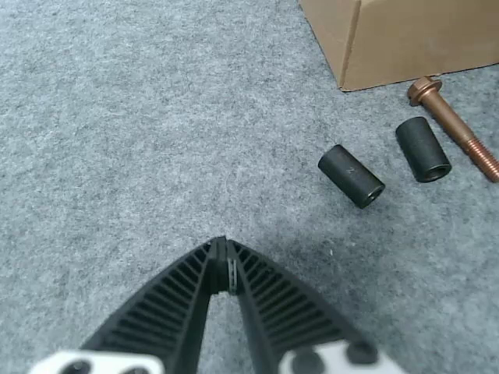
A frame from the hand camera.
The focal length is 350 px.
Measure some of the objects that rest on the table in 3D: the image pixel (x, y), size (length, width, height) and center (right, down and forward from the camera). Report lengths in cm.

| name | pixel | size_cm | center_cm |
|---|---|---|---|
| black cylinder | [352, 178] | [3.5, 1.6, 1.7] | [5.4, -0.3, 19.3] |
| black cylinder | [425, 156] | [3.4, 1.8, 1.6] | [9.5, -1.9, 20.0] |

